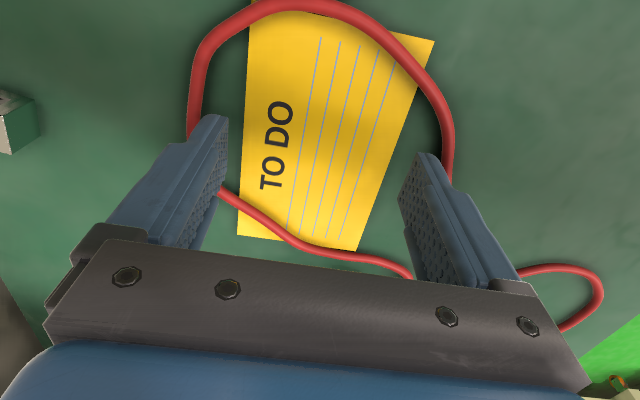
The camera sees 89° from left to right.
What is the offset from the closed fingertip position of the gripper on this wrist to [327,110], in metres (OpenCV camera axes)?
(0.004, -0.024, 0.002)

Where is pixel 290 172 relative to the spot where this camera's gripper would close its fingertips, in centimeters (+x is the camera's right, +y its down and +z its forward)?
(-1.6, 0.3, 2.2)

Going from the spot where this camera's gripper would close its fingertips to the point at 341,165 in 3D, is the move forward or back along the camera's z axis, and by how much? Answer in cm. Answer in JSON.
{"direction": "forward", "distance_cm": 2.0}

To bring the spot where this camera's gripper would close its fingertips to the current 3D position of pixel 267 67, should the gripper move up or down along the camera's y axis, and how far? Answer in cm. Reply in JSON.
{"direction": "up", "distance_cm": 4.0}

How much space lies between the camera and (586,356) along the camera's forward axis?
1.773m

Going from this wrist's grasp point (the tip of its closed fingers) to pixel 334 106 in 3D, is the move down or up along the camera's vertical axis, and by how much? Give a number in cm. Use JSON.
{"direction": "up", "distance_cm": 2.6}

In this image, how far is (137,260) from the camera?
0.202 ft

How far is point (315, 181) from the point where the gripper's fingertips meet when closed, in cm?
2.7

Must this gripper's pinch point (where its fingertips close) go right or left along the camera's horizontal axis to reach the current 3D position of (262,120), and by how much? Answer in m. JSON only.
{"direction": "left", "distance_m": 0.028}

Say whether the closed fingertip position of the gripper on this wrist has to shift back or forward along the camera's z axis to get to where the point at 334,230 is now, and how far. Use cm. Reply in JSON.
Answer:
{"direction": "forward", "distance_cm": 4.8}

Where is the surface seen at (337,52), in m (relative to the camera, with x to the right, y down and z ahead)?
(0.007, -0.063, 0.139)

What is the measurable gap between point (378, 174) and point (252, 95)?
76 millimetres

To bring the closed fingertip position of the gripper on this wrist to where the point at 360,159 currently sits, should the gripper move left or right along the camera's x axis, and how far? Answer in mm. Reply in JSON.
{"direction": "right", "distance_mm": 21}

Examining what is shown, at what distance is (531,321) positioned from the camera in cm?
6.8

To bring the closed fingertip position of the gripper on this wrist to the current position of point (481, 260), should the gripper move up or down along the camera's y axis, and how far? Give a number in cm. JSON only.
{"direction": "down", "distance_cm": 3.6}

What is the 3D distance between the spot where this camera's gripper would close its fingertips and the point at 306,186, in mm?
31

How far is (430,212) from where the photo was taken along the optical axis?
0.411 feet

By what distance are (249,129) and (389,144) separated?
0.070m

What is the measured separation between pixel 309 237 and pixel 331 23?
0.392 feet

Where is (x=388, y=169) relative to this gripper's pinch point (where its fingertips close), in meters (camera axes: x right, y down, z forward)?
(0.037, 0.002, 0.024)
